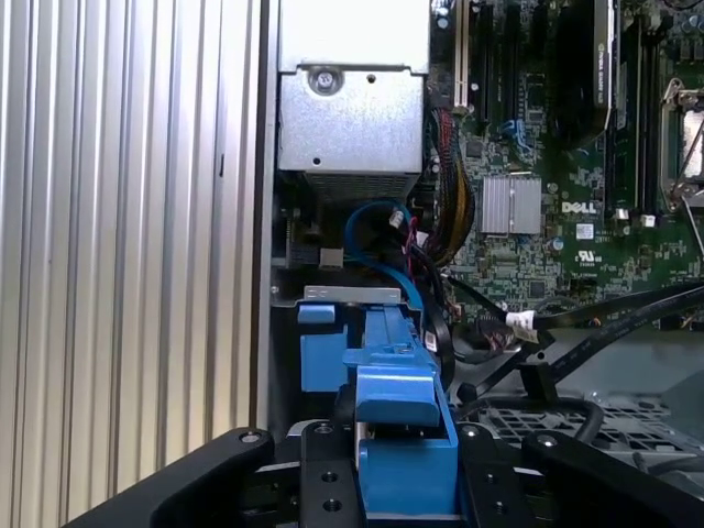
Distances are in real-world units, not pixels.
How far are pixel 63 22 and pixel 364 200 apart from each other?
0.316 m

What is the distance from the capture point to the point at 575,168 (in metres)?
0.328

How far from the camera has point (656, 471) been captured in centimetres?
22.3

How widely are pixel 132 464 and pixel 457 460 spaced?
34.4 centimetres

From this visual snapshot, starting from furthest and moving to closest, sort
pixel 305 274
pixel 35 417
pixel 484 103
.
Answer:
pixel 35 417 > pixel 484 103 > pixel 305 274

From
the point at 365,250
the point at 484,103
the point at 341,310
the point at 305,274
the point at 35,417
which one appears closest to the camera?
the point at 341,310

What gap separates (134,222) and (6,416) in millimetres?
191

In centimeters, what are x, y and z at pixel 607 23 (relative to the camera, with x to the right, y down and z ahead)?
(15.2, -14.6, 25.7)

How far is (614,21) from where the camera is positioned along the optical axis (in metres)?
0.257

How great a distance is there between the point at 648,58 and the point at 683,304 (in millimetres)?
222

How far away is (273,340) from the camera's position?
0.644 ft

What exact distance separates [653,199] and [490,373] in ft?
0.576

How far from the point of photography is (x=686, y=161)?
1.068 feet

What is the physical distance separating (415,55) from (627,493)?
0.565 feet

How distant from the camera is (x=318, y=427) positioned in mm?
115

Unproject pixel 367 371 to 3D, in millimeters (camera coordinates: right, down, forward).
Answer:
(4, 27, 113)

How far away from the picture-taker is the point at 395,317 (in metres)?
0.188

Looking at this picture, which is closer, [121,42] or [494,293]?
[494,293]

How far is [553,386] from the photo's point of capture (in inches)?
6.43

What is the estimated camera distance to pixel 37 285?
35.4 cm

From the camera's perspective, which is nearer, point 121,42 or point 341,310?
point 341,310

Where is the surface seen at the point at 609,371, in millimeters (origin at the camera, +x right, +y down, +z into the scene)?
(204, 81, 342)

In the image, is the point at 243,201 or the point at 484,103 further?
the point at 243,201
